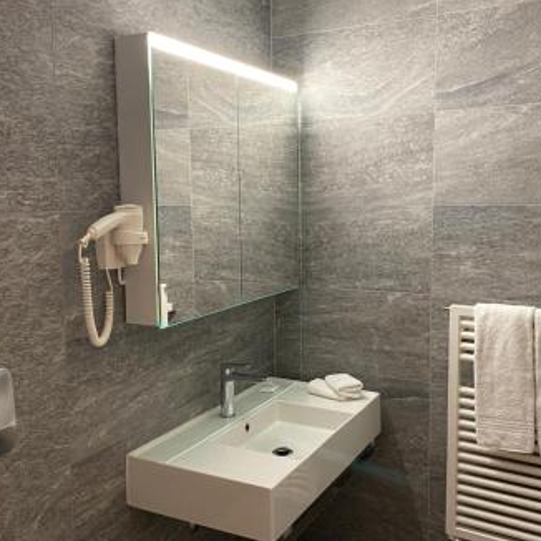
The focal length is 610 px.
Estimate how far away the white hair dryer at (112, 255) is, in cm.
145.8
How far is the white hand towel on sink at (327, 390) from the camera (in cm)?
210.1
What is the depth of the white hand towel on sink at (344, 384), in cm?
205.3
